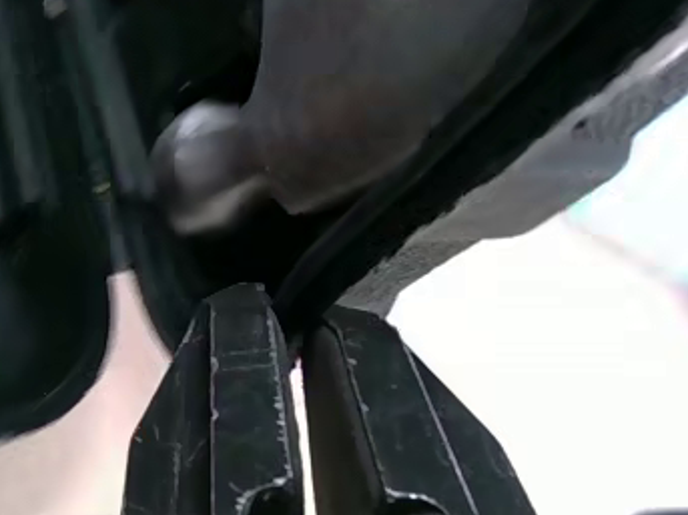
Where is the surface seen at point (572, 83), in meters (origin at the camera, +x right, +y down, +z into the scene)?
(0.022, -0.017, 0.081)

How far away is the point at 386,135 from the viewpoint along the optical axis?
0.092 m

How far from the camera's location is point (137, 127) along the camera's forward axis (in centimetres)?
15.7

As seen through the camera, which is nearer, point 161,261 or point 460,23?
point 460,23

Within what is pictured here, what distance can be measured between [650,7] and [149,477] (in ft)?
0.202

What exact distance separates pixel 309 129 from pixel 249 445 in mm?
46

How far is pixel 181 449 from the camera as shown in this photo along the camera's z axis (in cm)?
6.9

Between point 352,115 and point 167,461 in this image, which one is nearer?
point 167,461

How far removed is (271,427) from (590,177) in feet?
0.155

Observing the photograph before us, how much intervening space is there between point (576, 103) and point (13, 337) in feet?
0.333

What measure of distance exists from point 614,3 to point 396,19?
22 millimetres

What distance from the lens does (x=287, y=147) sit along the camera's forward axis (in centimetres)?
10.4

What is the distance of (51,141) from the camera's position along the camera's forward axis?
0.146 m

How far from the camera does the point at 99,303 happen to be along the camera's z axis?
0.140m

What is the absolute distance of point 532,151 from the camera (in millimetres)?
84

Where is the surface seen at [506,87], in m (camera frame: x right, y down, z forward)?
(0.016, -0.017, 0.082)

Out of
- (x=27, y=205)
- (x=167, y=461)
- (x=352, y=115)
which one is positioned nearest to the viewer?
(x=167, y=461)

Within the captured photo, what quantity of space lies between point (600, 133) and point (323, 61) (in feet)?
0.106

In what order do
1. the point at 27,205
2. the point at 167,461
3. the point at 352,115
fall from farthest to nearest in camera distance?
the point at 27,205
the point at 352,115
the point at 167,461

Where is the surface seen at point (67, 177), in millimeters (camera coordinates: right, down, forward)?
(-52, -15, 145)

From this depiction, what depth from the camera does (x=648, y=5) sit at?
0.077 meters

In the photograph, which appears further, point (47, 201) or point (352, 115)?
point (47, 201)

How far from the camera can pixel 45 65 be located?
0.152 metres
